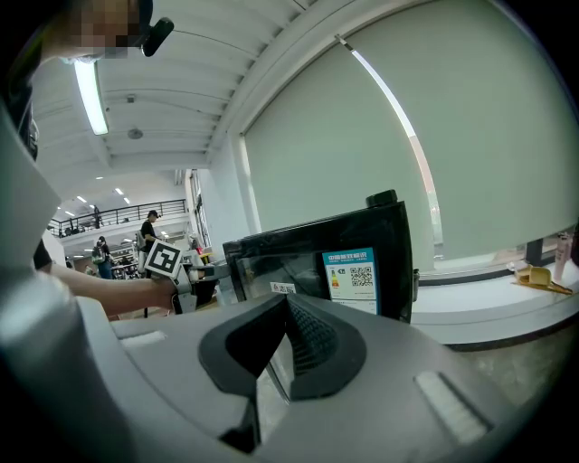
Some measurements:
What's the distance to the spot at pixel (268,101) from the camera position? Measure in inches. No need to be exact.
55 inches

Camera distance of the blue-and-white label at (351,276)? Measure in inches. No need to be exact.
7 inches

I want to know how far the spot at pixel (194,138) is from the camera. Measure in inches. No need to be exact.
76 inches

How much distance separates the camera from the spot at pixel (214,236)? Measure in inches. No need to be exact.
115 inches

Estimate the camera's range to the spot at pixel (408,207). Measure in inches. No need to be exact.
29 inches

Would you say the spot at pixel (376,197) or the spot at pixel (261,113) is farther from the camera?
the spot at pixel (261,113)

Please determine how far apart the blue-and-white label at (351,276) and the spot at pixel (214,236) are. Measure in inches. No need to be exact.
128 inches

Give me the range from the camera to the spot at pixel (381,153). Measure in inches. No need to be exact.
31 inches

